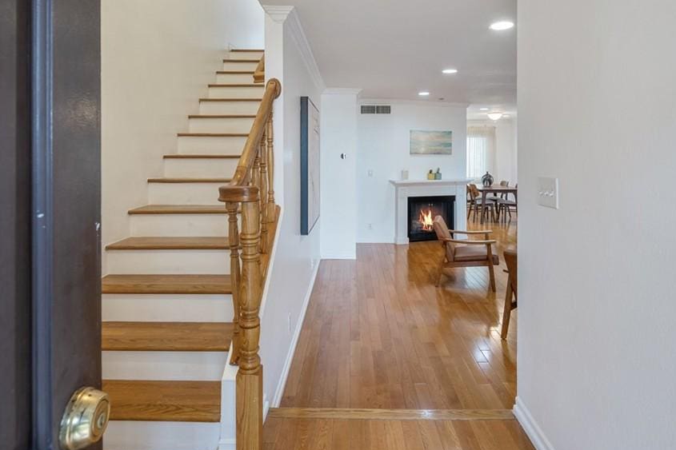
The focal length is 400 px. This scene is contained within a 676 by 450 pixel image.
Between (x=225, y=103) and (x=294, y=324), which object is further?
(x=225, y=103)

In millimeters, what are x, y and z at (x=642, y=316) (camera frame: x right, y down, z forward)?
(855, 257, 1095)

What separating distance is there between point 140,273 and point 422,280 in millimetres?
3184

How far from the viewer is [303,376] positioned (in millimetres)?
2582

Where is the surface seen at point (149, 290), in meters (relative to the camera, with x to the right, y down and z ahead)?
(-1.02, 0.35, 2.21)

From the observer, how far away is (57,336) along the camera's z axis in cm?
48

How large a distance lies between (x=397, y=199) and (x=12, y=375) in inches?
255

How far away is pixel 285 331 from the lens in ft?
8.67

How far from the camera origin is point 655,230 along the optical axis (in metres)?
1.03

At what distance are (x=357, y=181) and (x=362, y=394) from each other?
480cm

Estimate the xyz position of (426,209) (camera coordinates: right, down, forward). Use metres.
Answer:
(1.59, -0.29, 7.05)

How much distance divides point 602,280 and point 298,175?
2367mm

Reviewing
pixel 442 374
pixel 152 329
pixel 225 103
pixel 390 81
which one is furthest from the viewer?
pixel 390 81

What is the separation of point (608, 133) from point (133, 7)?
291 centimetres

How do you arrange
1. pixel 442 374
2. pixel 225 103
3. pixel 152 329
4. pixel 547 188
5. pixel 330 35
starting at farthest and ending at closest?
pixel 225 103, pixel 330 35, pixel 442 374, pixel 152 329, pixel 547 188

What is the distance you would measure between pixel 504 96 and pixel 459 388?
512 cm

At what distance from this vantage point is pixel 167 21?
10.4 feet

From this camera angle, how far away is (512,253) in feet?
9.91

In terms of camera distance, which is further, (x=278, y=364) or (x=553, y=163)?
(x=278, y=364)

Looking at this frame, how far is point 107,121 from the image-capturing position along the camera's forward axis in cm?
241

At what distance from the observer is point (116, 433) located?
6.04 ft

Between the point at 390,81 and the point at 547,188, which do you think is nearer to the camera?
the point at 547,188

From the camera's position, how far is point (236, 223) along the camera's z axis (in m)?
1.70
